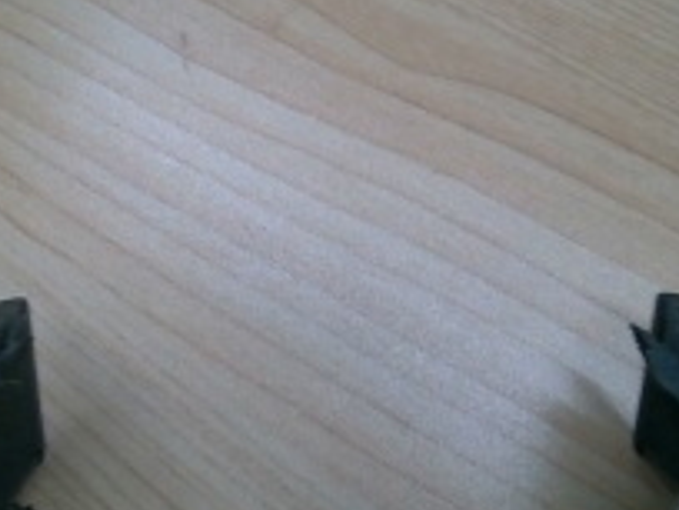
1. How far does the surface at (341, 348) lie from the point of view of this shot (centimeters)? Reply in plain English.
The depth is 10.8 centimeters.
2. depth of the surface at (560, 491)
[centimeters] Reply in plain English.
About 10.0 centimeters.
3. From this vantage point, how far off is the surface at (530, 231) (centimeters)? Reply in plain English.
About 12.1 centimeters.
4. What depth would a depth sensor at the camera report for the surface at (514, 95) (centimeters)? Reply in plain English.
Its depth is about 13.5 centimeters.
